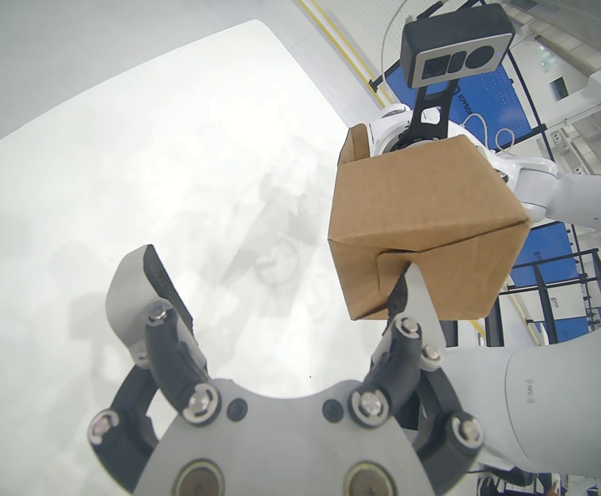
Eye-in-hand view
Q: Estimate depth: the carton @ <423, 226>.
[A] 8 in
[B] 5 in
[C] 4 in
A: C
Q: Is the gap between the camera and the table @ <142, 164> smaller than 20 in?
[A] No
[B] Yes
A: B
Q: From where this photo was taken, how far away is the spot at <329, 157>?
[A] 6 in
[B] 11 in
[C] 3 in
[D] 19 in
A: D
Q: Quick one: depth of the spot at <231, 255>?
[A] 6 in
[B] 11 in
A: B
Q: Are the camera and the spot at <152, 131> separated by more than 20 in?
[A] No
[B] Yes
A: A
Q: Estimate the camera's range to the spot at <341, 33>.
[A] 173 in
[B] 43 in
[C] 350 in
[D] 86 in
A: D
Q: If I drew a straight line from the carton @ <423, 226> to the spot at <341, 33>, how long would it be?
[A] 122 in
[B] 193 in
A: A
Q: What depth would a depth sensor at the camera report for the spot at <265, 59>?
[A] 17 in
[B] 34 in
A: A
